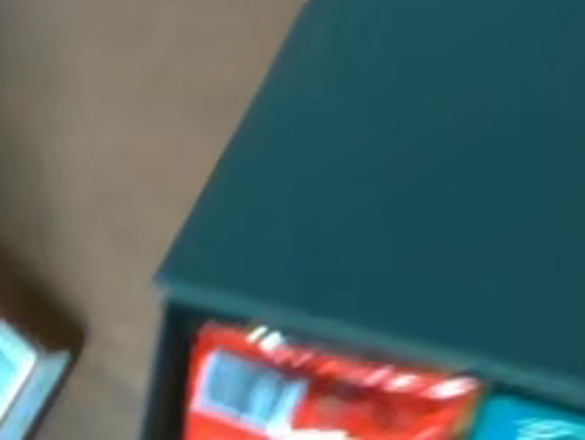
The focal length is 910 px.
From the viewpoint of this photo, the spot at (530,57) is 328 millimeters away.
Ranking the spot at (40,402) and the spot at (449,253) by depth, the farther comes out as the spot at (40,402).
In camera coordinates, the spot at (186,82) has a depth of 453 millimeters.
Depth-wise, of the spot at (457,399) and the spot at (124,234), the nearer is the spot at (457,399).
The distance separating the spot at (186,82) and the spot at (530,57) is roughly 185 millimeters.
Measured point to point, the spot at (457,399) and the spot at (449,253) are 49 millimeters apart.
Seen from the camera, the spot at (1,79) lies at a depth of 520 millimeters.
